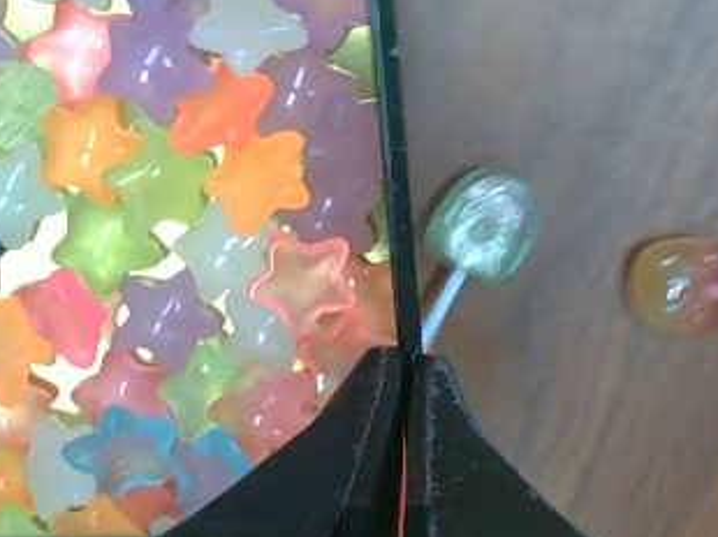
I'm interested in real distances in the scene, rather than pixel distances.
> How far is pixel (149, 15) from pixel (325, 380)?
Close to 76 mm.
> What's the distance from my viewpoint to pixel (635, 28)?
I'd estimate 181 mm.
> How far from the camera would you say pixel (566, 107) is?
Roughly 185 mm.
